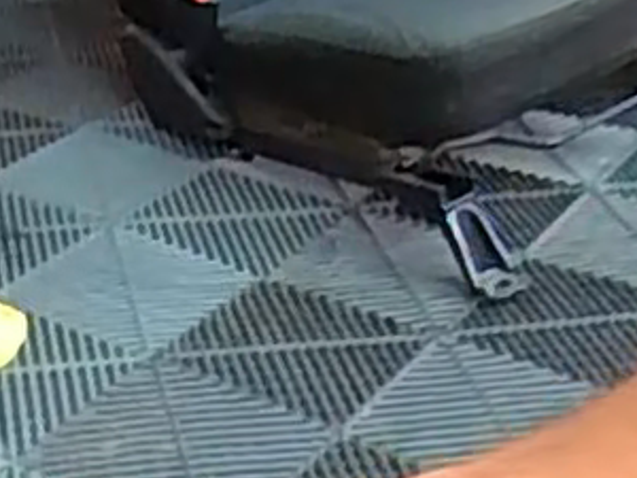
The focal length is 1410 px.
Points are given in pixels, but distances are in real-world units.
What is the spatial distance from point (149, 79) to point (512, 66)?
470 mm

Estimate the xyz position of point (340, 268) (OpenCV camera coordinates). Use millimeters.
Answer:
(21, 30, 1458)

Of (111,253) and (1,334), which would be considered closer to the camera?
(1,334)

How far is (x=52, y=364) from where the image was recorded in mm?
1266

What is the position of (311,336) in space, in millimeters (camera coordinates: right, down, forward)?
(-9, 91, 1336)

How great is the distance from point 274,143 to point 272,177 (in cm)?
4.2

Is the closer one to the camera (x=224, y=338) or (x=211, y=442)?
(x=211, y=442)

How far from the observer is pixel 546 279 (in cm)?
145.0

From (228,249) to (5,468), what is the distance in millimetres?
418

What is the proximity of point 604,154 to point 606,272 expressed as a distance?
24.7 centimetres

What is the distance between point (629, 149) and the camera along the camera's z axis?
5.548 ft

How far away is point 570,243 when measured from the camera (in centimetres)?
151.7

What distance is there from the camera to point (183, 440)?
1.192m

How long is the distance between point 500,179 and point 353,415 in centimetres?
48.9

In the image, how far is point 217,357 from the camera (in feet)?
4.254

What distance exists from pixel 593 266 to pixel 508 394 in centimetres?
24.5

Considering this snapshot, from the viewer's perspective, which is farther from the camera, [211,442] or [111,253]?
[111,253]

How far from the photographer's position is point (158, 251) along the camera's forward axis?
1463mm

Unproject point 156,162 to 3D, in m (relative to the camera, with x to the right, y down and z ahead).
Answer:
(-0.187, -0.088, 1.620)

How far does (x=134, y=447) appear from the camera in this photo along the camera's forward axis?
46.27 inches

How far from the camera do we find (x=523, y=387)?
4.276 ft
